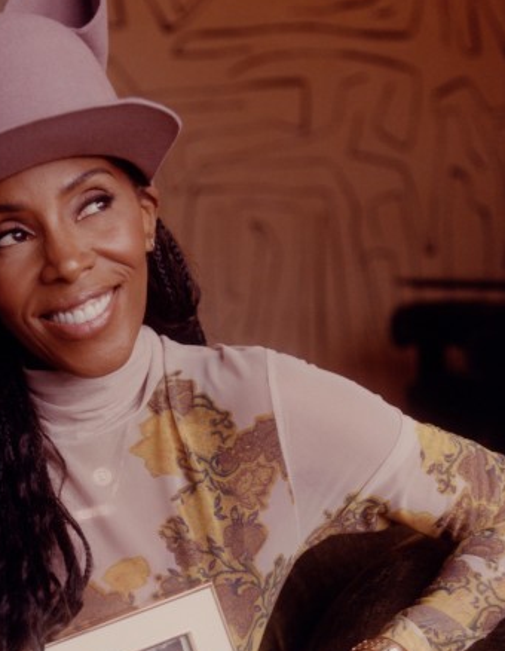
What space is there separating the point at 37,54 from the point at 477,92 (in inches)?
121

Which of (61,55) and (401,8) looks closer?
(61,55)

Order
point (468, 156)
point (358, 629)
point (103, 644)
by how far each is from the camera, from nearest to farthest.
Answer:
point (103, 644)
point (358, 629)
point (468, 156)

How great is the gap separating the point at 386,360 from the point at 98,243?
274 centimetres

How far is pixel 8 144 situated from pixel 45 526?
1.18ft

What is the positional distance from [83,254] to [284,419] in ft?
0.86

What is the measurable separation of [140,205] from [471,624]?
1.66ft

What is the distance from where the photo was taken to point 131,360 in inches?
49.6

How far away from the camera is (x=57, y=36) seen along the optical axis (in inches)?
47.1

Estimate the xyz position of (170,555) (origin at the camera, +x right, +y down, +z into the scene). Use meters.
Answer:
(-0.08, 0.22, 1.23)

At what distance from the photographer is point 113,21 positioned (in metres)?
2.91

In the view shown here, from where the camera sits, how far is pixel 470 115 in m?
4.06

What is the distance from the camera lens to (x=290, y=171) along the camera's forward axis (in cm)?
359

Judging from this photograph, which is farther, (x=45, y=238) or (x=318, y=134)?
(x=318, y=134)

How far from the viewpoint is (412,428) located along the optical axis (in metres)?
1.28

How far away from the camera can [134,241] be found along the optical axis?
1.21 meters

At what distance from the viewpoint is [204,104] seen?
329 cm

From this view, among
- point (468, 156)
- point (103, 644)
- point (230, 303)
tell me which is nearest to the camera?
point (103, 644)

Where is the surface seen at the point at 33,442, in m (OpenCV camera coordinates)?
(-0.21, 0.11, 1.24)

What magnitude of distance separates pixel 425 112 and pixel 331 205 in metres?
0.47

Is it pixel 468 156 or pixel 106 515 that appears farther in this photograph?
pixel 468 156

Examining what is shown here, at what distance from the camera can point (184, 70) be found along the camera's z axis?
3.19m

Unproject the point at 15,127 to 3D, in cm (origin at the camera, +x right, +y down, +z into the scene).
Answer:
(-20, -17, 108)
